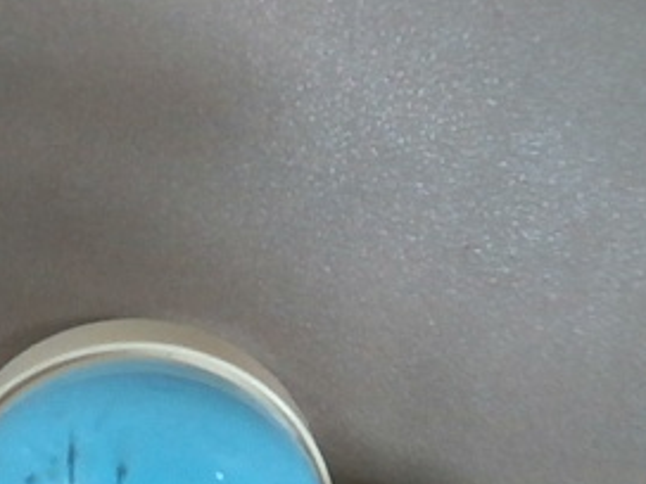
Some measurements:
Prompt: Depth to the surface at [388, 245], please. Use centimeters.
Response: 15.3 cm

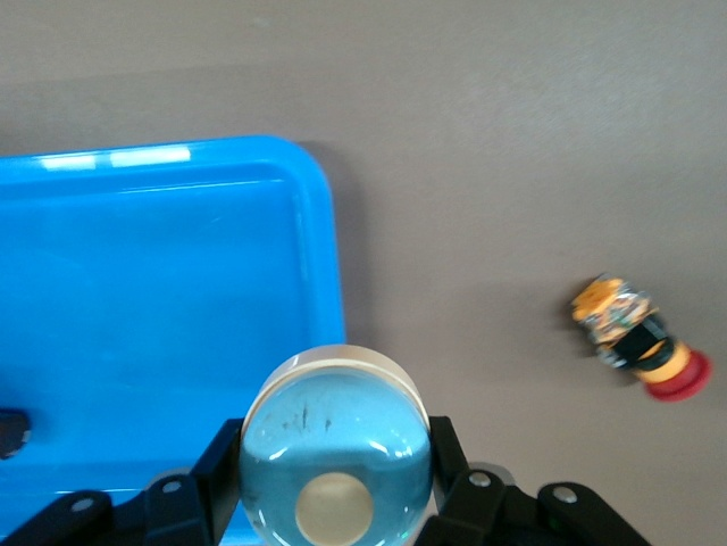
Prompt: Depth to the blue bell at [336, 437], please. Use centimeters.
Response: 11.7 cm

